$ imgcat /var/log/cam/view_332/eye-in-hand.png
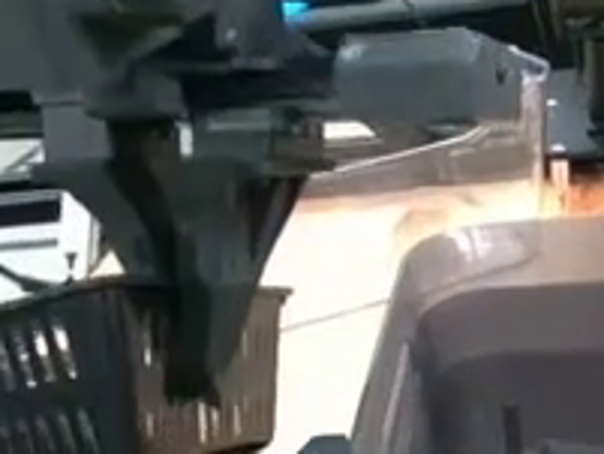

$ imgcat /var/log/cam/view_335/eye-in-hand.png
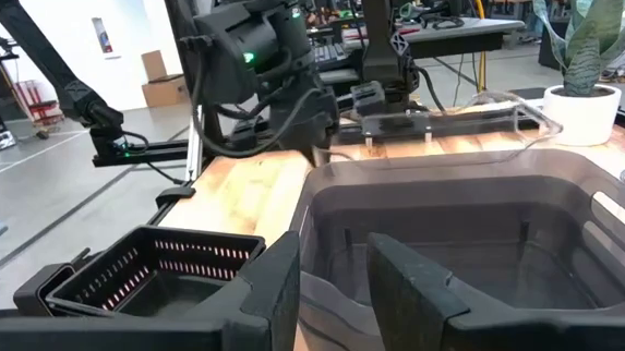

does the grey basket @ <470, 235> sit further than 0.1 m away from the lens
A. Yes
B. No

A. Yes

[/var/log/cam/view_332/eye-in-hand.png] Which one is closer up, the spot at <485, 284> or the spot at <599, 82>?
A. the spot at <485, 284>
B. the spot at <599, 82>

A. the spot at <485, 284>

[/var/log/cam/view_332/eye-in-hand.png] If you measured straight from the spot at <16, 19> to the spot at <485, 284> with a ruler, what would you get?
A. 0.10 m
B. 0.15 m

B. 0.15 m

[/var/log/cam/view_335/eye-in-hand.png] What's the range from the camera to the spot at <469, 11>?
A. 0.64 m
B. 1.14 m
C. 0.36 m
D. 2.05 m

B. 1.14 m

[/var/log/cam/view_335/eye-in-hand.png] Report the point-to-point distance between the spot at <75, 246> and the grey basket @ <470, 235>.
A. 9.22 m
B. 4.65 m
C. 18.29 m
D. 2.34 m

D. 2.34 m

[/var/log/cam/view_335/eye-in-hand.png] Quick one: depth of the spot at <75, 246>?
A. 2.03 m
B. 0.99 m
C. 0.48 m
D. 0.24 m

A. 2.03 m

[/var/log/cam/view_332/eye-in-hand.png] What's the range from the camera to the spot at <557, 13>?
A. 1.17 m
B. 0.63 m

B. 0.63 m

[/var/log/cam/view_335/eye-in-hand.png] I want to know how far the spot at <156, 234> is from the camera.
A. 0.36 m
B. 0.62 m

A. 0.36 m

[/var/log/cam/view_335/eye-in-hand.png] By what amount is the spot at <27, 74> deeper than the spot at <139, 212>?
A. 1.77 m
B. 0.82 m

A. 1.77 m

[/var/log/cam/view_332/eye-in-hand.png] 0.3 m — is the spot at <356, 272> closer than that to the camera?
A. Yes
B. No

B. No

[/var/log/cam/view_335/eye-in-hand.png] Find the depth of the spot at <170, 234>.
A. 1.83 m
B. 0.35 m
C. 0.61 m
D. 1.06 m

B. 0.35 m

